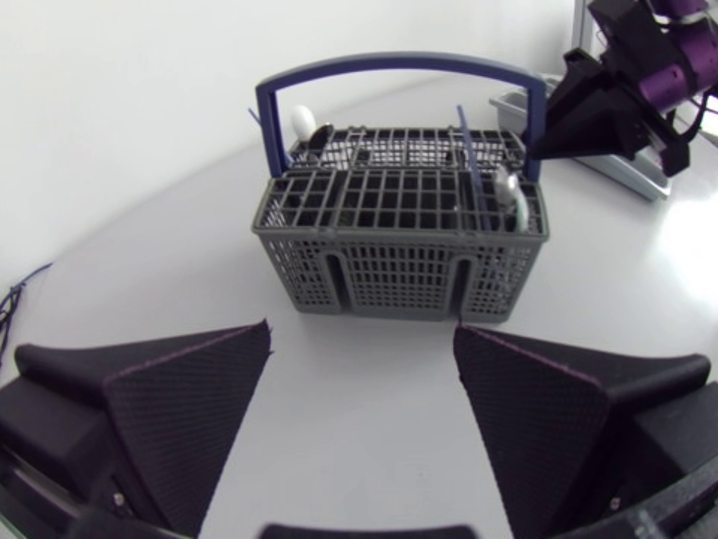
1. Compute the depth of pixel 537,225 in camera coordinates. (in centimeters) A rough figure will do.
22
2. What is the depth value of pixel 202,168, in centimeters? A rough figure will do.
58
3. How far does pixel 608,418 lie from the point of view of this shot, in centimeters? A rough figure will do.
4
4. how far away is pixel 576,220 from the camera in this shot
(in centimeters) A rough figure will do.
37
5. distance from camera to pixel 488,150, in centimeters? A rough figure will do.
27
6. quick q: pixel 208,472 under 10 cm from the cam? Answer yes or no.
Yes.
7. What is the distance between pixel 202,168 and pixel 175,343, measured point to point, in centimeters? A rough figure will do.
61
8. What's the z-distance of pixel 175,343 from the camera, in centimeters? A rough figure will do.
7
